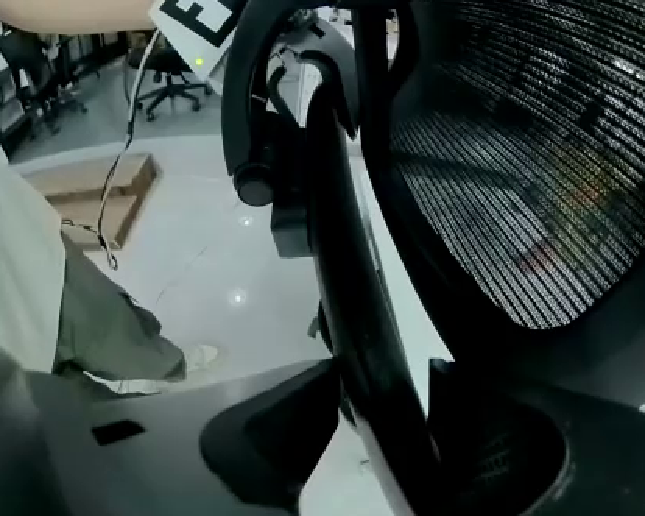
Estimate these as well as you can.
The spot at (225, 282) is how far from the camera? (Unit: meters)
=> 1.196
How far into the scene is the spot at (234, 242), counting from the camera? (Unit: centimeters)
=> 133.2
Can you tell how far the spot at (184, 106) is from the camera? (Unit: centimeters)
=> 172.1
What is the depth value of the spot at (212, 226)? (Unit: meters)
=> 1.387
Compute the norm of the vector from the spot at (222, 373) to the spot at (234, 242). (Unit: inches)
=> 26.6
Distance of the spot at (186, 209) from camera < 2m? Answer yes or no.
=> yes
